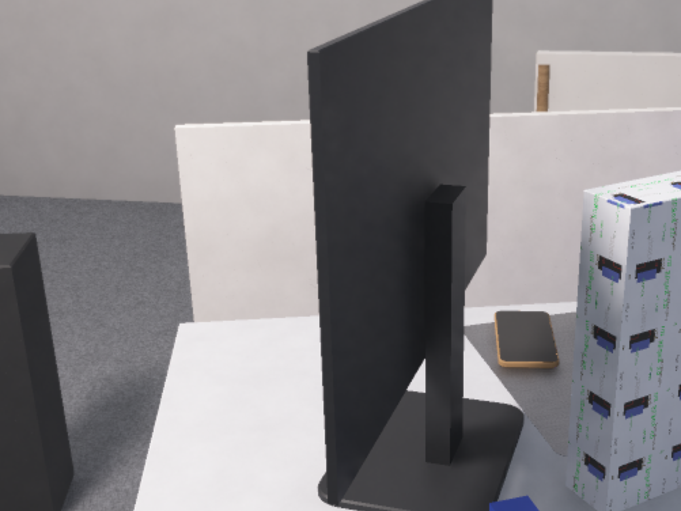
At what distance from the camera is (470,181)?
1043mm

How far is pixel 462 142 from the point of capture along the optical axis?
3.237 ft

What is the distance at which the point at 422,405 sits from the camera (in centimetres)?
105.7

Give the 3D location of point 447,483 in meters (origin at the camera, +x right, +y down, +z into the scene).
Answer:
(0.102, 0.217, 0.918)

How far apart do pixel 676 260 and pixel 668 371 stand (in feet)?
0.353

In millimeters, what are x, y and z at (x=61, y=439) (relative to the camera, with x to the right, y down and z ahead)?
(-598, 396, 2121)

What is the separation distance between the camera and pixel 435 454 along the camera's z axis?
94.6 cm

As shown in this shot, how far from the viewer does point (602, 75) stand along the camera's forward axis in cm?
228.3

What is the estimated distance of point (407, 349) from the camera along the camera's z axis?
2.794 feet

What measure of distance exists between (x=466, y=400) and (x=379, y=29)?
50.1 centimetres

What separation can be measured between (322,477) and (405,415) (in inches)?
5.58

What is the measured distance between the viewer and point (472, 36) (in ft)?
3.224

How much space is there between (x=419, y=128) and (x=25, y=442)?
1419mm

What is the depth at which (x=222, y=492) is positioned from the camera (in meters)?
0.938

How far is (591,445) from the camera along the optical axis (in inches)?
34.24

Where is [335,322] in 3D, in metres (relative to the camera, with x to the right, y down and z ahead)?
(-0.004, 0.046, 0.662)
